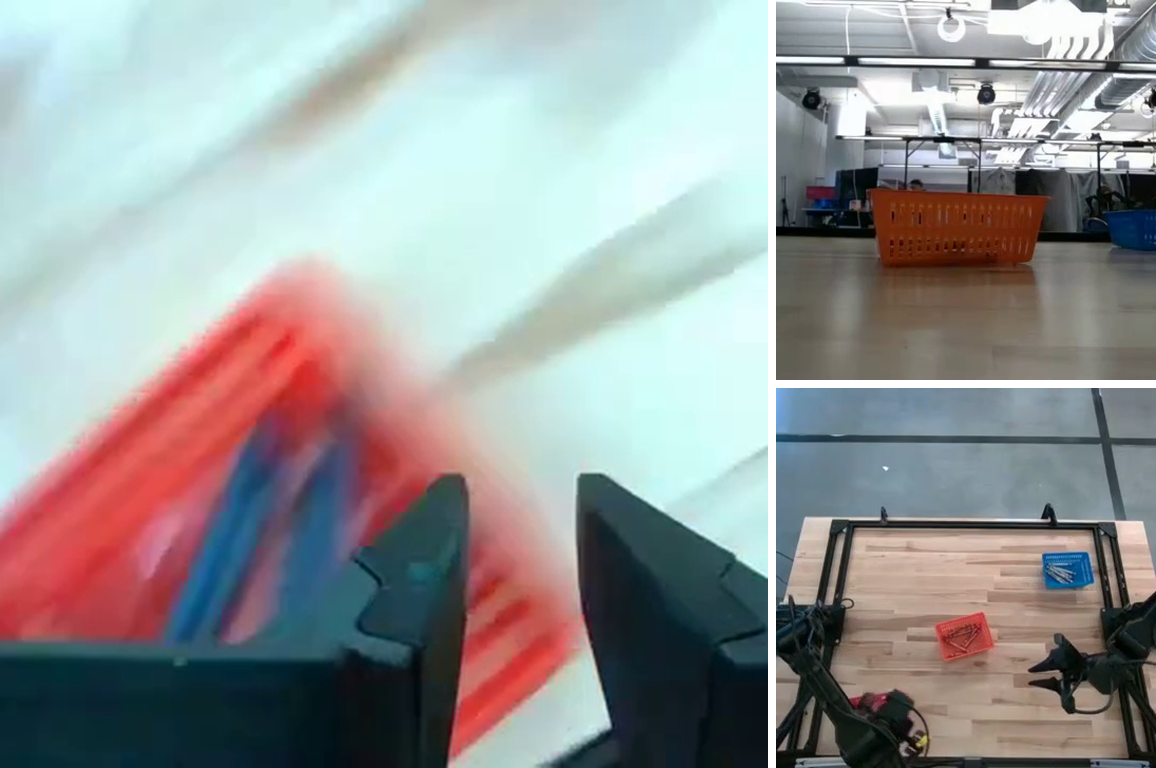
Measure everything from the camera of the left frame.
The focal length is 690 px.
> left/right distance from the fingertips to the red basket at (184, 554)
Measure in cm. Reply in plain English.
The lateral shift required before the jaws line up with the red basket at (184, 554) is 9.5 cm left.
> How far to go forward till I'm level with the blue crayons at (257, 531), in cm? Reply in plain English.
Along the tool axis, the blue crayons at (257, 531) sits beyond the tool tip by 8.3 cm.
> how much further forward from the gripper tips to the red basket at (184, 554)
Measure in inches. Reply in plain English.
The along-axis distance from the fingertips to the red basket at (184, 554) works out to 3.2 in.
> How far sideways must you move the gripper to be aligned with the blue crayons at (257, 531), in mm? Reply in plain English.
Taken left-right from the claw, the blue crayons at (257, 531) is located 73 mm left.
